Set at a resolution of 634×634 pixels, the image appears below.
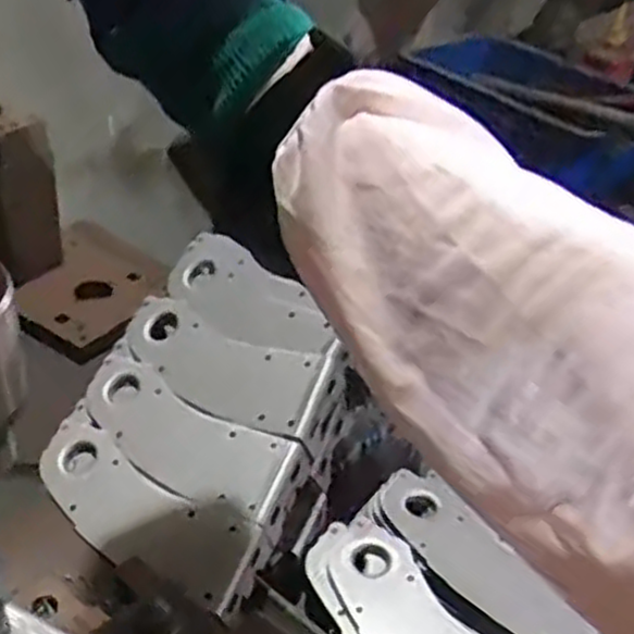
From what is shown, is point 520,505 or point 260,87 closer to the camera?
point 520,505

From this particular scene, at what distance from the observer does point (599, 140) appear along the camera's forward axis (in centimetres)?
103.9

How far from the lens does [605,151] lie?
1036 mm

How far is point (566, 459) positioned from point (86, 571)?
1.076 feet

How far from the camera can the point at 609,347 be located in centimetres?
24.4

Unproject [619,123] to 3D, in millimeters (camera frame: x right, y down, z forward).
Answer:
(325, -204, 991)

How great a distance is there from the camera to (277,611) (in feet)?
1.602

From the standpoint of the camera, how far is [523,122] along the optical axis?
1082 millimetres

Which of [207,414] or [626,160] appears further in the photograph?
[626,160]

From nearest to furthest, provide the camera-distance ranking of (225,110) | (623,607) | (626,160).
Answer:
1. (623,607)
2. (225,110)
3. (626,160)

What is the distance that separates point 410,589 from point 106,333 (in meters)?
0.387

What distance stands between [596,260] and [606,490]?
2.60 inches

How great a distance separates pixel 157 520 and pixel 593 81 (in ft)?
2.768

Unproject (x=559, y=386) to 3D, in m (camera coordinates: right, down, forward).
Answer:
(0.070, 0.022, 0.248)

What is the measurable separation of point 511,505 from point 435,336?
58 mm

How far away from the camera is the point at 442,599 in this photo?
0.513 m

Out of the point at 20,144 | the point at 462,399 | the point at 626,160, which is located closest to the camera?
the point at 462,399

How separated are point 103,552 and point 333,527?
0.550 ft

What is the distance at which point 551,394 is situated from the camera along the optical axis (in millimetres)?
248

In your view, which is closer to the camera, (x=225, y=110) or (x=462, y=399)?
(x=462, y=399)

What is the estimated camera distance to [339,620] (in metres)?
0.507

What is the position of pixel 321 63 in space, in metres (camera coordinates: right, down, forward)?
(0.000, -0.086, 0.301)

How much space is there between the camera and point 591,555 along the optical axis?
9.44 inches
